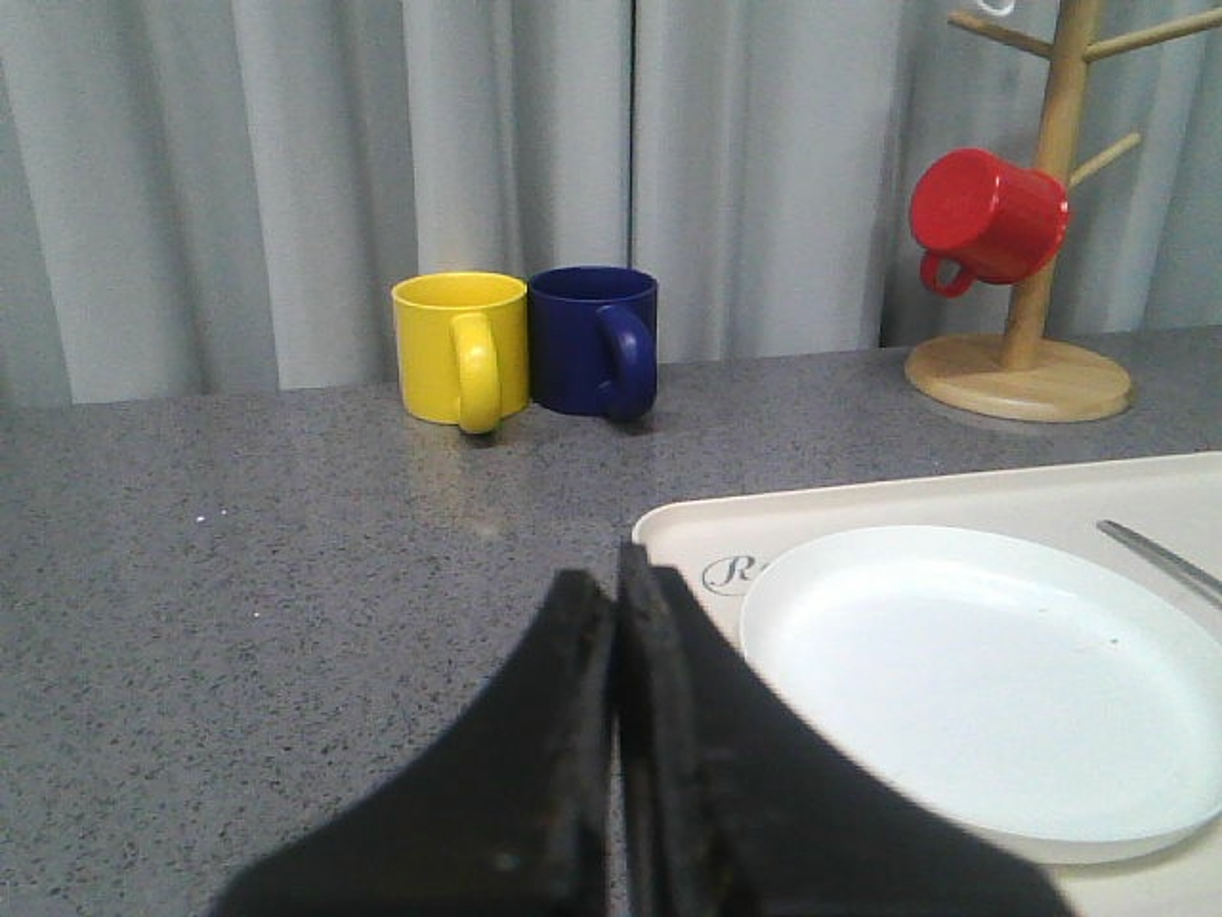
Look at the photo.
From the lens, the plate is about 379mm away.
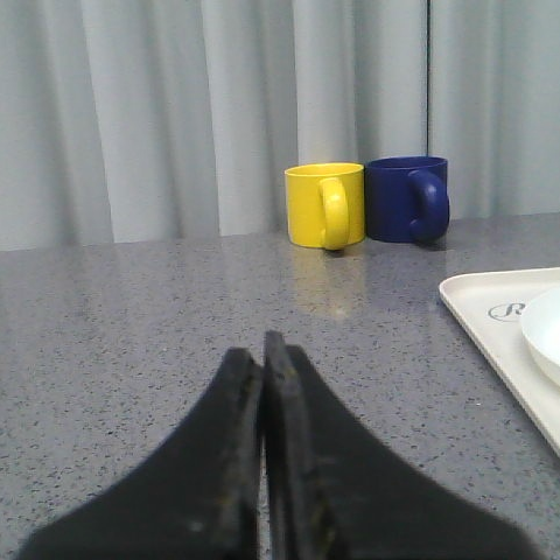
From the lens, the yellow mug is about 588mm away.
